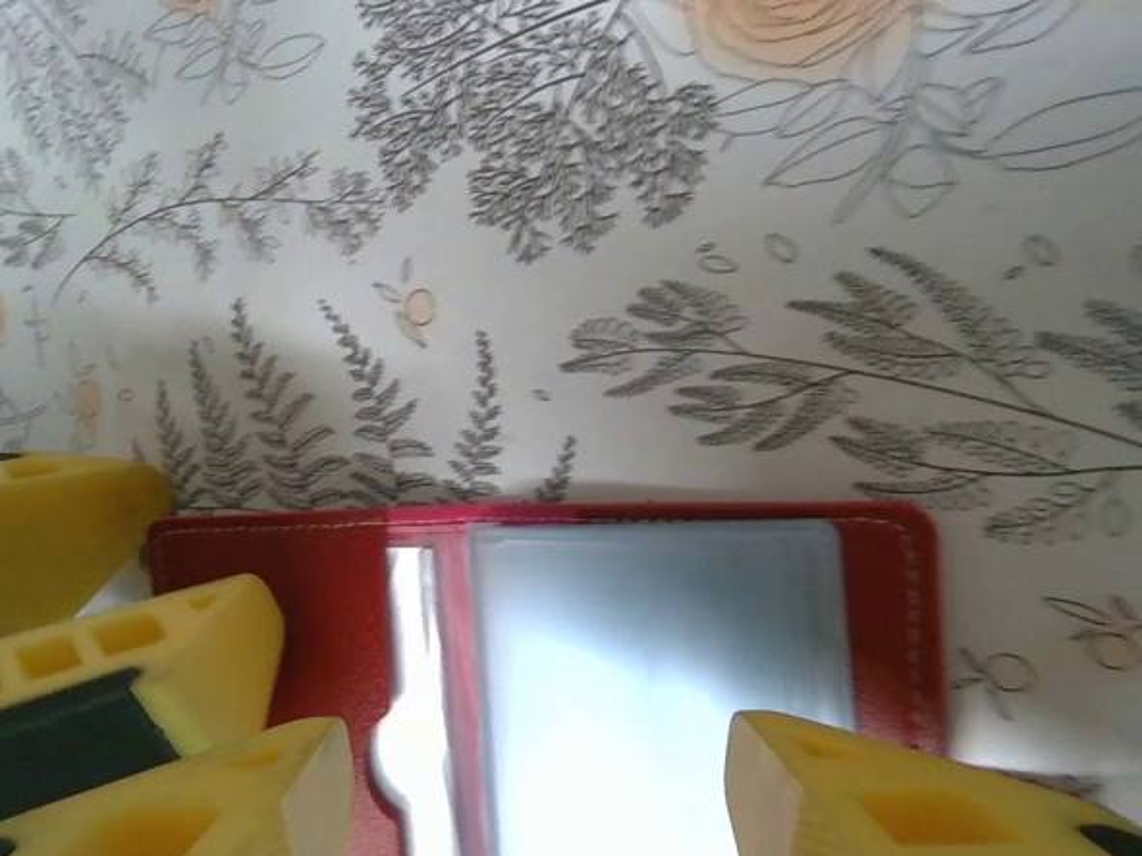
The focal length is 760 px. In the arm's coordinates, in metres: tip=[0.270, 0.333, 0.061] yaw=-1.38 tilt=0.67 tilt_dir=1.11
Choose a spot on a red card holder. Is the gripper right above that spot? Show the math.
Red card holder: pixel (321, 560)
Spot straight below the gripper: (673, 653)
Offset right in the image: about -0.072 m
Offset up in the image: about 0.013 m
Image right, in the arm's axes = (cos(yaw), sin(yaw)) = (cos(-1.38), sin(-1.38)) = (0.190, -0.982)
Image up, in the arm's axes = (-sin(yaw), cos(yaw)) = (0.982, 0.190)
Move = offset right * image right + offset up * image up = -0.072 * (0.190, -0.982) + 0.013 * (0.982, 0.190) = (-0.001, 0.073) m
Goal = tip + move = (0.270, 0.333) + (-0.001, 0.073) = (0.269, 0.406) m
Distance to move = sqrt((-0.001)^2 + 0.073^2) = 0.073 m
Lined up (within 0.02 m)? 0.073 >= 0.02, so no
